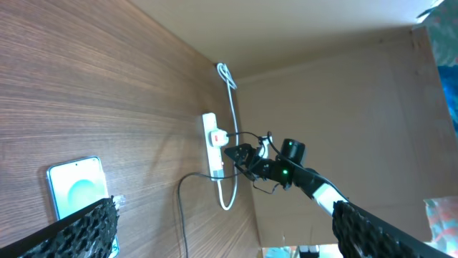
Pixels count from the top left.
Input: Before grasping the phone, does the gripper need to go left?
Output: Yes.
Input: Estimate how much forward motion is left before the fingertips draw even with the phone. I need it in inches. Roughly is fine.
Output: That'd be 6 inches.
